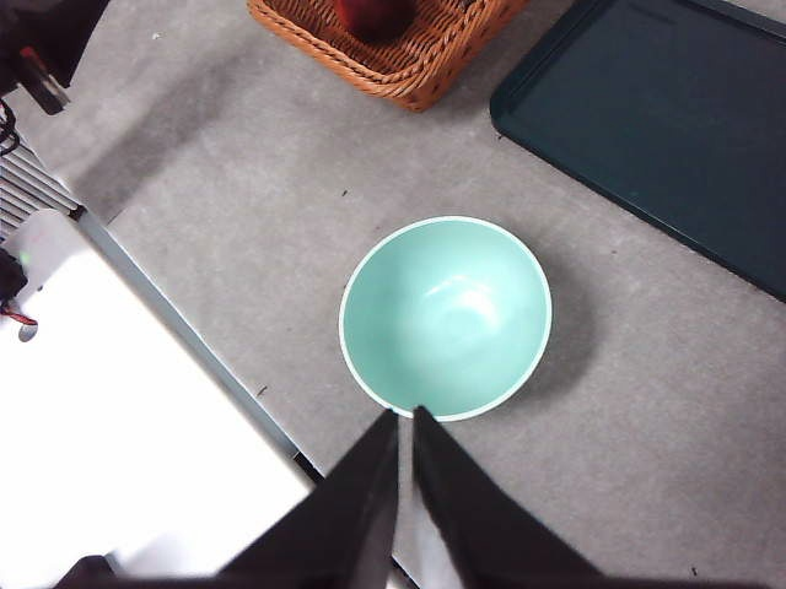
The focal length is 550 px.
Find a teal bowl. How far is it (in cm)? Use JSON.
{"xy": [446, 313], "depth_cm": 36.1}
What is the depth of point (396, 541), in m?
0.322
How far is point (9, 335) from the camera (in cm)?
46.2
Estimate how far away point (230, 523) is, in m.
0.352
